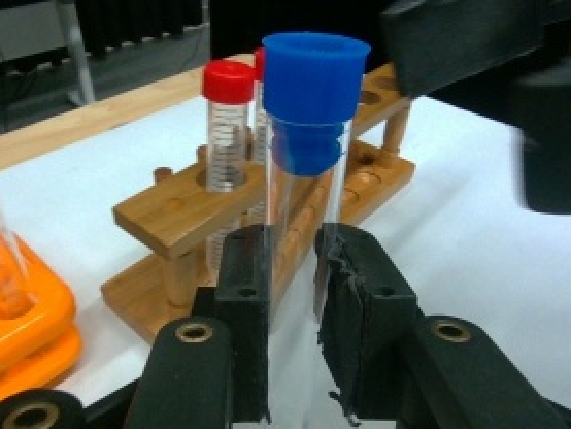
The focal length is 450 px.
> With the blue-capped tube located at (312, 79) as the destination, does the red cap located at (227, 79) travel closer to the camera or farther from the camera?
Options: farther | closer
closer
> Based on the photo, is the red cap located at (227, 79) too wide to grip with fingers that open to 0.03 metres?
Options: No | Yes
No
